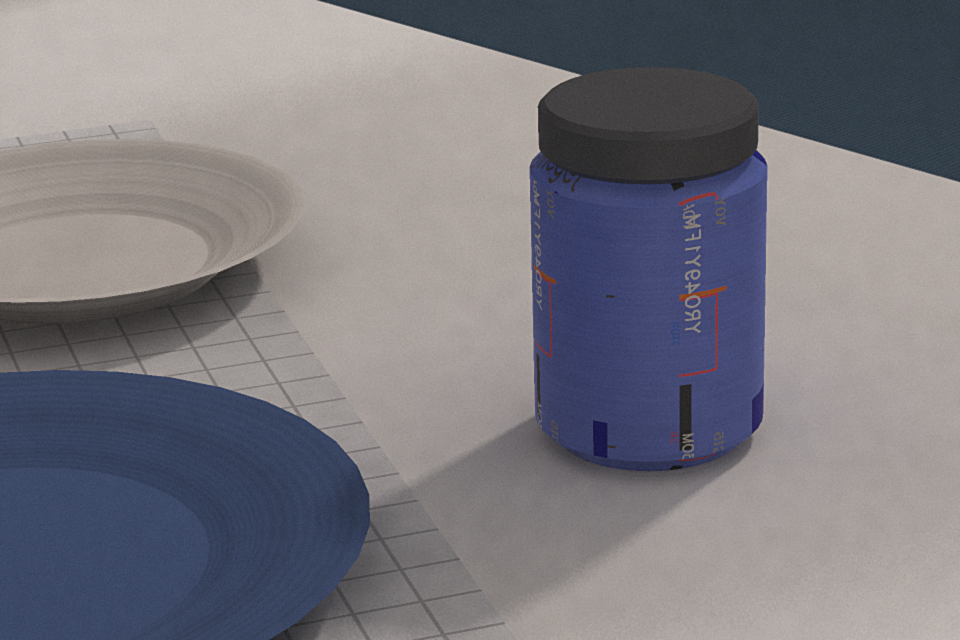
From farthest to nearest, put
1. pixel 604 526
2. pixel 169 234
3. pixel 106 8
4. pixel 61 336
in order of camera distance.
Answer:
pixel 106 8
pixel 169 234
pixel 61 336
pixel 604 526

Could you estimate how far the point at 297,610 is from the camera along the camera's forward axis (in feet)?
2.090

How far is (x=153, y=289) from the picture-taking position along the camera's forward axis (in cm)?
81.9

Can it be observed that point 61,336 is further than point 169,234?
No

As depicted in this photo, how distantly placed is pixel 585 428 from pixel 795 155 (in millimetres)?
280

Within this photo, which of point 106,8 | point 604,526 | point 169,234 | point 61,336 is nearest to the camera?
point 604,526

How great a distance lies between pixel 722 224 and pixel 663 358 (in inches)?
1.61

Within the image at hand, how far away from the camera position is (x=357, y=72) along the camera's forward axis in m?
1.092

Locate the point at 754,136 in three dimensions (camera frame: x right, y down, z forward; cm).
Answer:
(7.6, -5.1, 71.6)

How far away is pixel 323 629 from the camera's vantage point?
65.8 centimetres

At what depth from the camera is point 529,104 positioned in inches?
41.20

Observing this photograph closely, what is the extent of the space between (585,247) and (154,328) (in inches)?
7.47

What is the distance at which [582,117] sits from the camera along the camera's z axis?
70.9 cm

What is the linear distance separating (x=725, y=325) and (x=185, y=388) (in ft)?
0.529

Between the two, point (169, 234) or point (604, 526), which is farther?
point (169, 234)

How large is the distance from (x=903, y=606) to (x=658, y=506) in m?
0.083

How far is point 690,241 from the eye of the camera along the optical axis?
0.705m

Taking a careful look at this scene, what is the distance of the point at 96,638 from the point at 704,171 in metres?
0.204

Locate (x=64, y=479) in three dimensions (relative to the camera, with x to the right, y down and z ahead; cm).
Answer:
(-11.7, 4.5, 73.3)

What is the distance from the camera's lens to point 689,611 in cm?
66.3

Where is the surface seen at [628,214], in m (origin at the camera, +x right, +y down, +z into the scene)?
(0.040, -0.029, 0.701)

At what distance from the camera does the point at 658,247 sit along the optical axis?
704 mm
